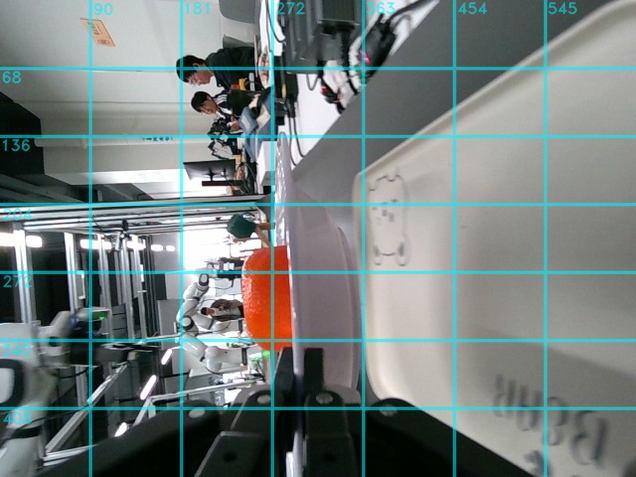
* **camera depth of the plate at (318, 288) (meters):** 0.169
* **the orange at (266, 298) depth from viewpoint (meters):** 0.211
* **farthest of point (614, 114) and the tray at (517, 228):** tray at (517, 228)
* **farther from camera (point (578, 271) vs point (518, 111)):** point (518, 111)
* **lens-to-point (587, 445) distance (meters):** 0.185
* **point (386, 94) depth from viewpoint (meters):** 0.395
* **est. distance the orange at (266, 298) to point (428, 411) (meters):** 0.223
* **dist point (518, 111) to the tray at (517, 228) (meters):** 0.067
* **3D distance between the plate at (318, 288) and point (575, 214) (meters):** 0.129
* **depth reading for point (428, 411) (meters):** 0.346
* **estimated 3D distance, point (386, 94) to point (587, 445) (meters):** 0.332
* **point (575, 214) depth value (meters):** 0.184
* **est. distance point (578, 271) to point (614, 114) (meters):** 0.073
